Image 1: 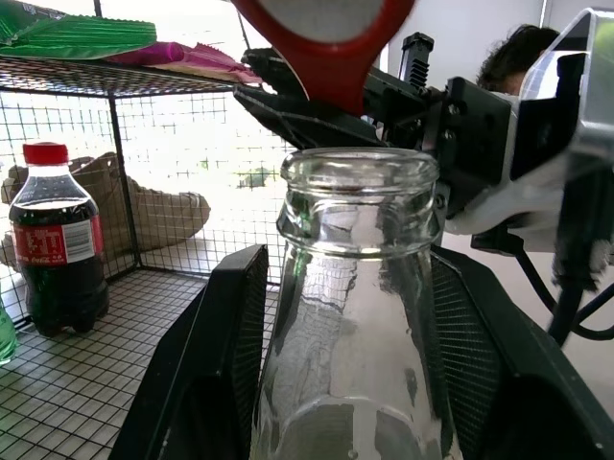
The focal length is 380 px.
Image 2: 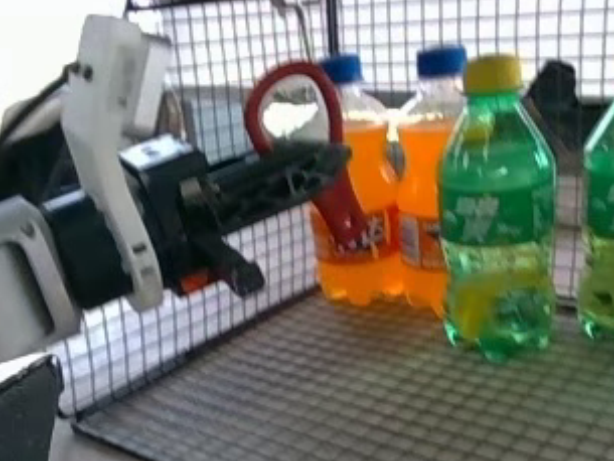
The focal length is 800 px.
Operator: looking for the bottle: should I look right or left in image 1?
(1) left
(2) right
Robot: (1) left
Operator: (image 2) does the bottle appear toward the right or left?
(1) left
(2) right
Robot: (2) right
